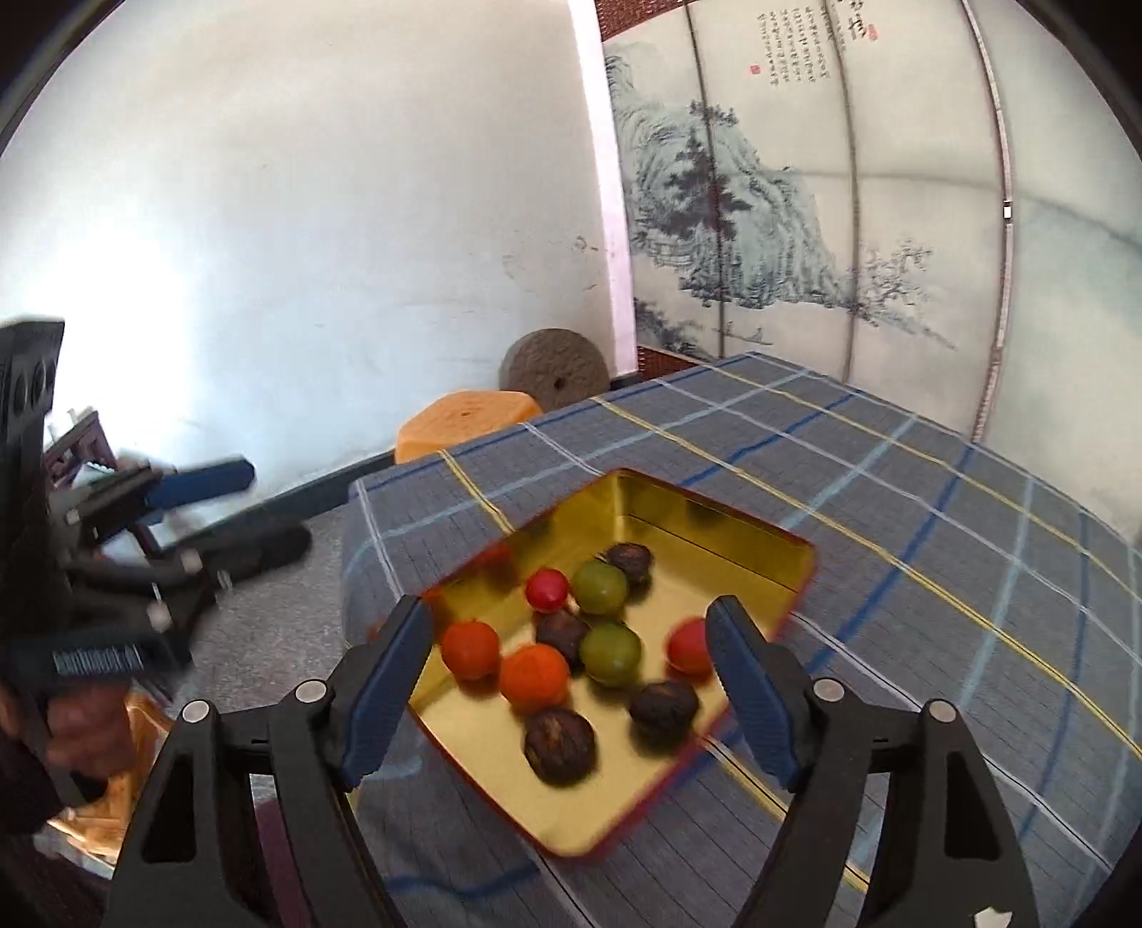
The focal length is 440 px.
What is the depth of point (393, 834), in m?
0.17
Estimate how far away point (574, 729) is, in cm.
19.6
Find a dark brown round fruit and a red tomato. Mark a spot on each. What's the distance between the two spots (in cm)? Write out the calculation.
Dark brown round fruit: pixel (664, 710), depth ≈ 19.5 cm
Red tomato: pixel (549, 587), depth ≈ 28.2 cm
Offset across the image ≈ 7.6 cm
Depth offset = 28.2 - 19.5 = 8.7 cm
Distance = sqrt(offset across the image^2 + depth offset^2) = sqrt(7.6^2 + 8.7^2) = 11.6 cm
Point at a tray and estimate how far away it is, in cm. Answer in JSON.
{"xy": [711, 549], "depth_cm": 31.5}
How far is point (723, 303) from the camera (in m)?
1.34
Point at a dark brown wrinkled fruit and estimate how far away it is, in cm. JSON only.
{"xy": [561, 752], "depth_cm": 18.7}
